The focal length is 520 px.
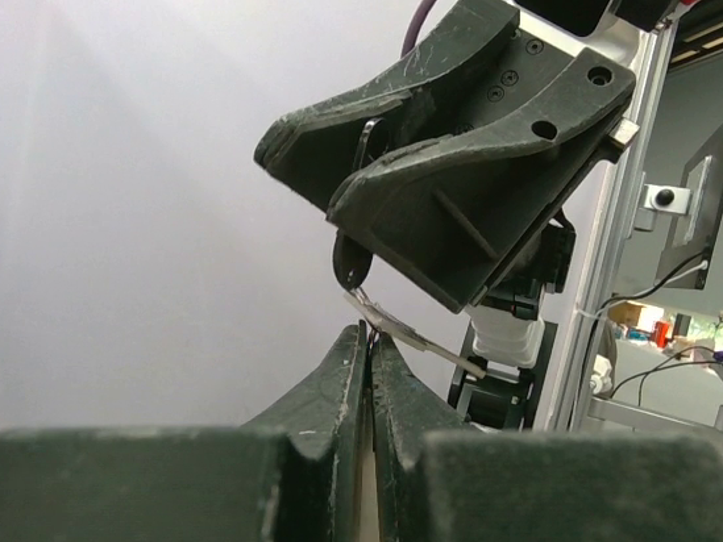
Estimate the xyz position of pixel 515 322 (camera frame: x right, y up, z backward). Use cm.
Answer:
(12.2, -4.1, -40.6)

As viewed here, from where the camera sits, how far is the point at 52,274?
2.160 ft

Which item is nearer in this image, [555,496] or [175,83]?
[555,496]

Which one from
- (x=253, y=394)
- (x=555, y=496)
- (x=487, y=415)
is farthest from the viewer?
(x=253, y=394)

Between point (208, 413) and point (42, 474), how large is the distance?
723mm

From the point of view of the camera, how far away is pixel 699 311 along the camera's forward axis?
10.474 ft

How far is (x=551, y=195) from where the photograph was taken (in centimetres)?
17.6

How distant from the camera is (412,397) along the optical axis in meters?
0.092

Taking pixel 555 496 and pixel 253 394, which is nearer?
pixel 555 496

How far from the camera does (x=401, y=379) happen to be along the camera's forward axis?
102 mm

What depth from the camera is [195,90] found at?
2.144 feet

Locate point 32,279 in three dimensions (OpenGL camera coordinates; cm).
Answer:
(-41.6, -1.1, -65.6)

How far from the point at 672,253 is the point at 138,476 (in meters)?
0.852

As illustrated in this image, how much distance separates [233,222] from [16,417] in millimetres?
381

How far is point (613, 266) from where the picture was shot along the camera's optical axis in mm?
758

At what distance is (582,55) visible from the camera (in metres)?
0.172

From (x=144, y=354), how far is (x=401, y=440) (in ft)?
2.249

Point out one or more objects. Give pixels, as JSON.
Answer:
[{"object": "small dark key", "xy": [350, 263]}]
